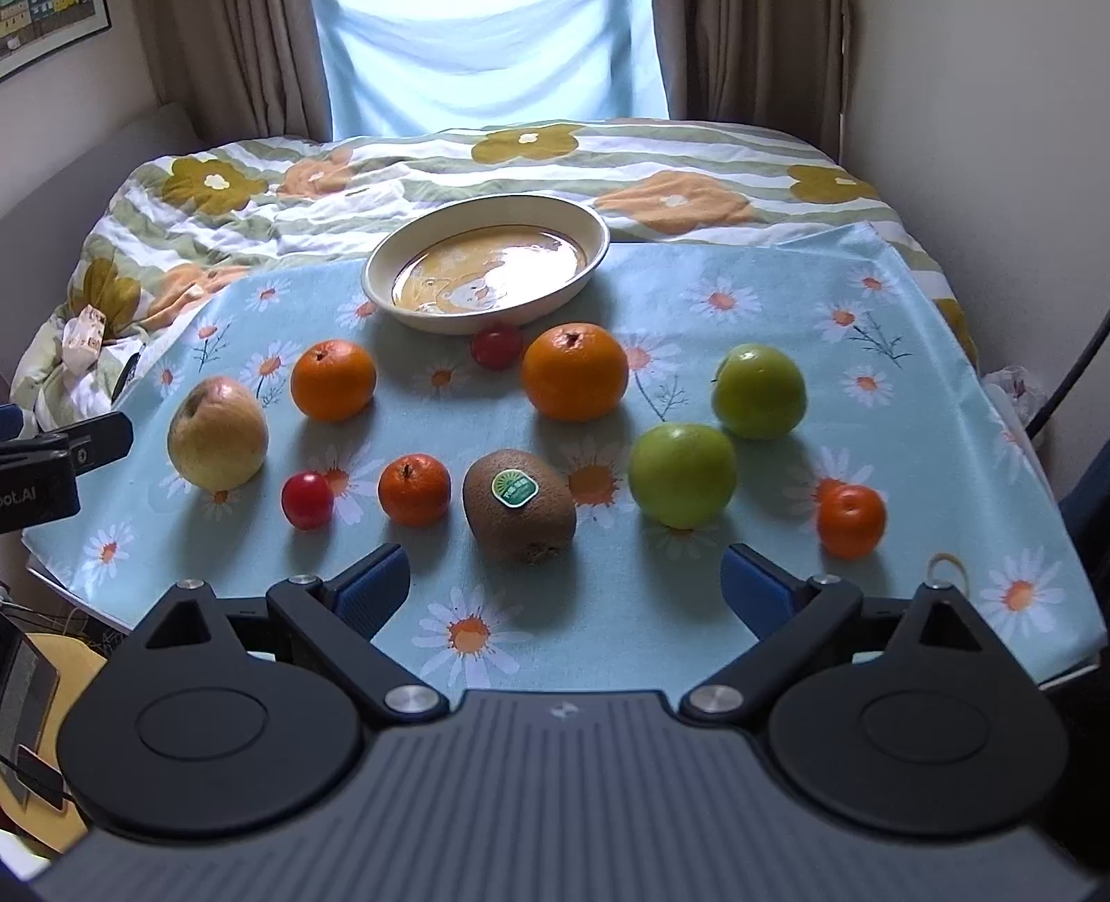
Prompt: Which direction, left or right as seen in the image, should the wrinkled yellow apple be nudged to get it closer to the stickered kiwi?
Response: Right

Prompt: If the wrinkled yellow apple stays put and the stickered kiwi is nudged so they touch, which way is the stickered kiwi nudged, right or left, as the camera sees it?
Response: Left

